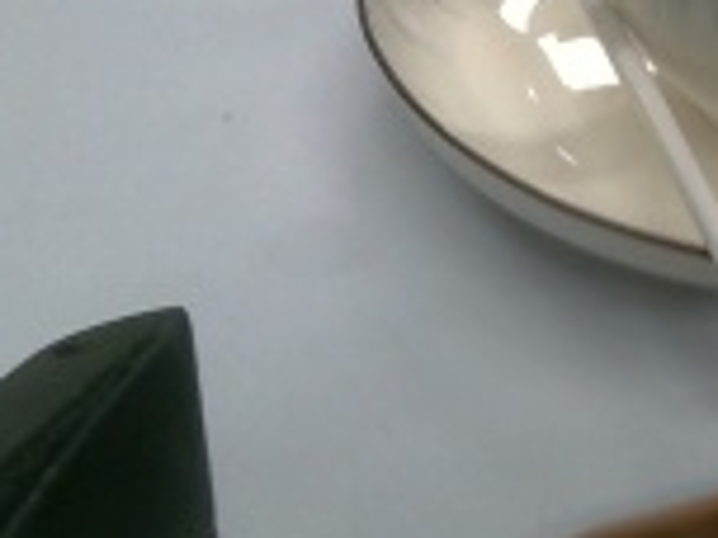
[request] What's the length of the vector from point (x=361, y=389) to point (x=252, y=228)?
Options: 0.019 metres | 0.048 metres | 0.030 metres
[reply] 0.048 metres
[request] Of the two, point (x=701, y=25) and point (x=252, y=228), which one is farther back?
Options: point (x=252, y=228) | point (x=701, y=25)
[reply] point (x=252, y=228)
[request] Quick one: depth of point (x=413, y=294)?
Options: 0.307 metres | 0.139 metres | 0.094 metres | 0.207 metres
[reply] 0.207 metres
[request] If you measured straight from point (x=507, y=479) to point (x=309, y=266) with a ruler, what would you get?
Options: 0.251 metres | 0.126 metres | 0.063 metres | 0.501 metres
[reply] 0.063 metres
